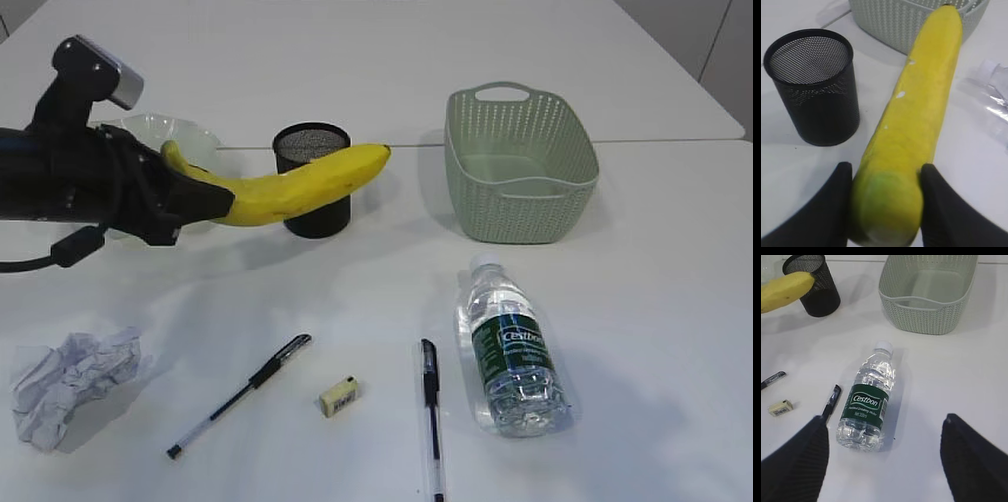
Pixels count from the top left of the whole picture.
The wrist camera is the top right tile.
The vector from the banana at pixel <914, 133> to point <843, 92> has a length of 13.5 cm.
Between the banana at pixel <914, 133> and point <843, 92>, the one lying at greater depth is point <843, 92>.
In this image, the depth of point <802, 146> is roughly 29.3 cm.
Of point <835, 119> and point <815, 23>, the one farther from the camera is point <815, 23>.
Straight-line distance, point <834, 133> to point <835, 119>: 2.4 cm.
